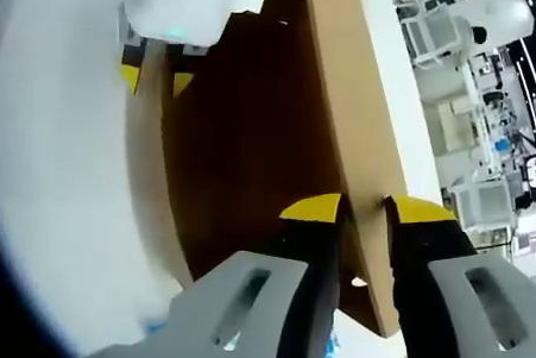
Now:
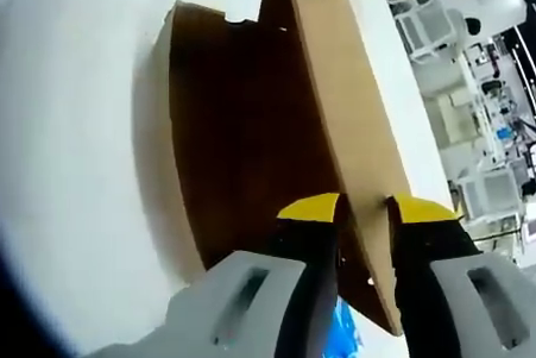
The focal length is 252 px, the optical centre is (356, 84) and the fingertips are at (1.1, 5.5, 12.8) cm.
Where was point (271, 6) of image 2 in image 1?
out of view
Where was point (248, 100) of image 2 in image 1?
[243, 92]
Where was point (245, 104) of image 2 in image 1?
[240, 95]
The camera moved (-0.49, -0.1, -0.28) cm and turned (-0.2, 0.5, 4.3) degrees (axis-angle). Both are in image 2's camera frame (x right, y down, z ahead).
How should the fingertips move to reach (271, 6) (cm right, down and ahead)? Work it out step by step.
Same point in image 1: out of view, so can't triangulate
Depth by eye ≈ 23.1 cm
Right of the camera ≈ -8.4 cm
Down from the camera ≈ -7.7 cm
Offset = (right, down, depth) − fingertips = (-8.4, -7.7, 23.1) − (1.1, 5.5, 12.8) = (-9.5, -13.2, 10.3) cm
Would the fingertips close on that exact spot? no
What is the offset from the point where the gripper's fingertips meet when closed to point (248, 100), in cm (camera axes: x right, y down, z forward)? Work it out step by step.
Same point in image 1: (243, 92)
Lens distortion: small
Corrected for the turn = (243, 92) rotated by (0.2, -0.5, -4.3) degrees = (241, 100)
Disparity in x = 241 − 248 = -7 px, too small to triangulate
Depth by eye ≈ 28.1 cm
Right of the camera ≈ -12.9 cm
Down from the camera ≈ 1.9 cm
Offset = (right, down, depth) − fingertips = (-12.9, 1.9, 28.1) − (1.1, 5.5, 12.8) = (-14.0, -3.6, 15.3) cm
Would the fingertips close on that exact spot? no
